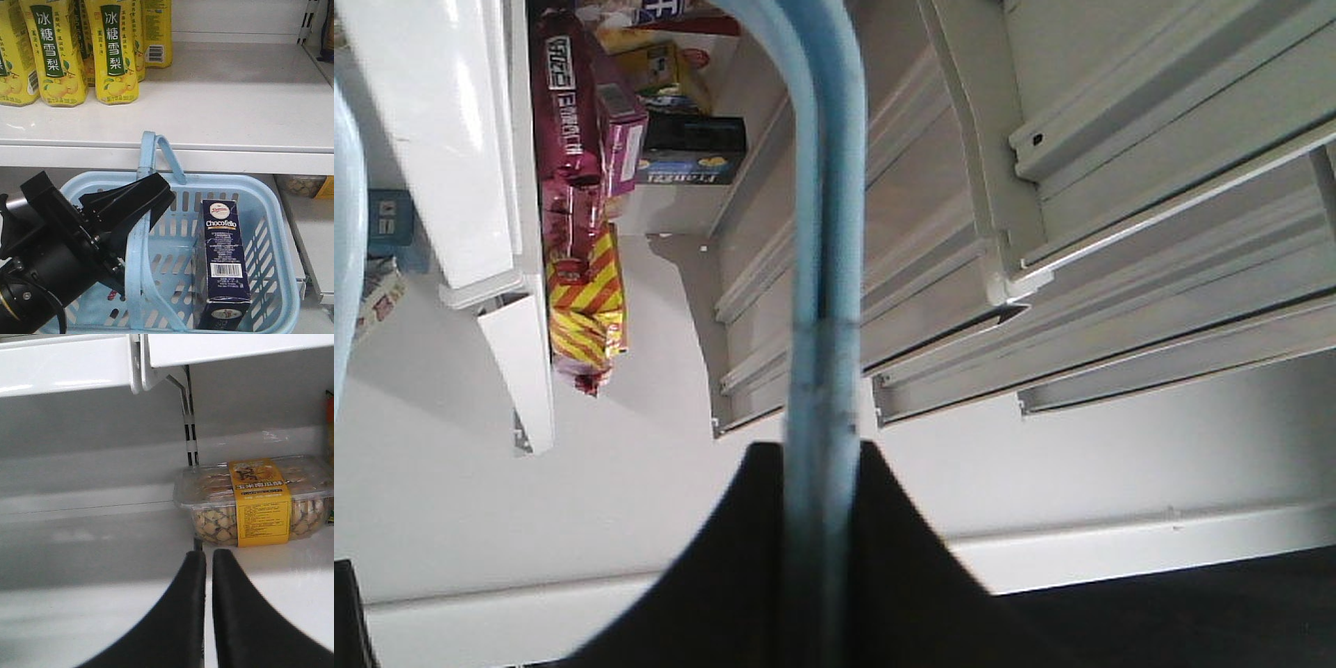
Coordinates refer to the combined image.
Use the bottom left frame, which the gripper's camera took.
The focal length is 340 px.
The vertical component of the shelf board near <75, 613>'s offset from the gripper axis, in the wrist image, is 220 mm down.
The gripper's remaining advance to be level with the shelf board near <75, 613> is 238 mm.
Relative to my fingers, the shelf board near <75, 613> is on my left.
